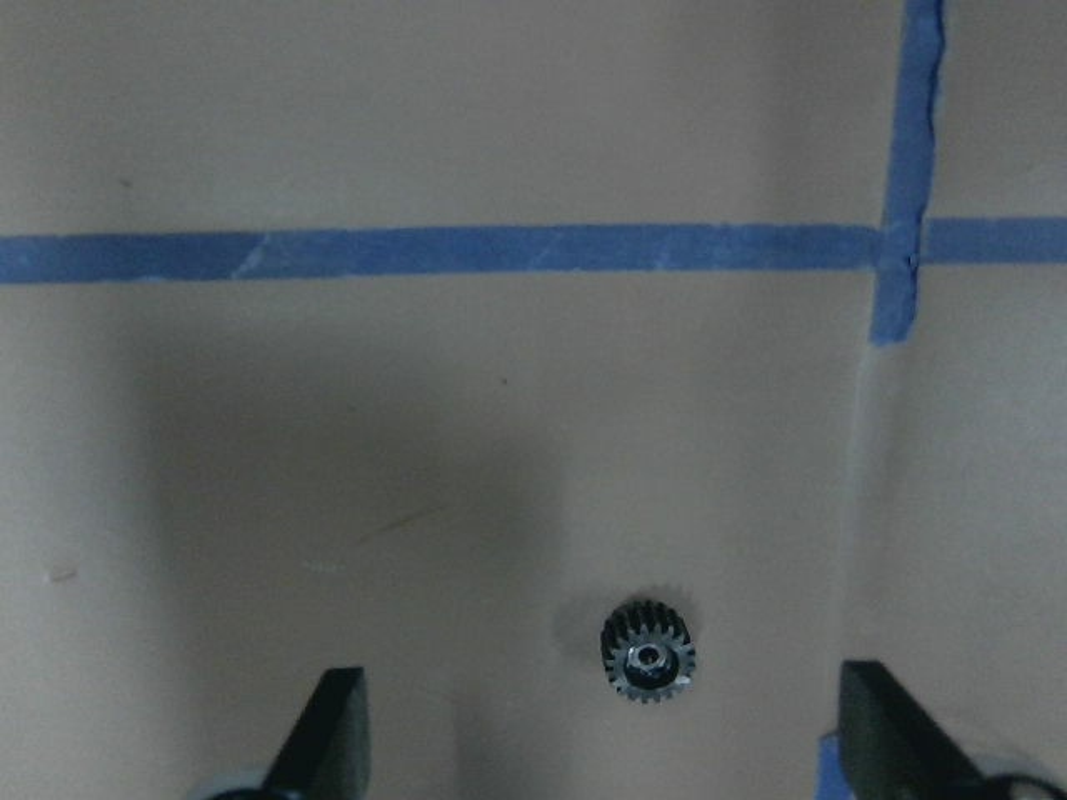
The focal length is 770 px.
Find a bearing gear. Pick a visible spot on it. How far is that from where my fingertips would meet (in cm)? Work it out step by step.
Where the fingertips would meet: pixel (597, 679), depth ≈ 16.0 cm
Bearing gear: pixel (646, 645), depth ≈ 18.0 cm
Ahead = object depth - fingertip depth = 18.0 - 16.0 = 2.0 cm
Right of the fingertips ≈ 1.3 cm
Down from the fingertips ≈ -0.1 cm
Distance = √(ahead² + right² + down²) = √(2.0² + 1.3² + (-0.1)²) = 2.4 cm
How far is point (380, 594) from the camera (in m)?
0.178
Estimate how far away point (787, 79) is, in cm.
15.1
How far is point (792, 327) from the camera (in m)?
0.164
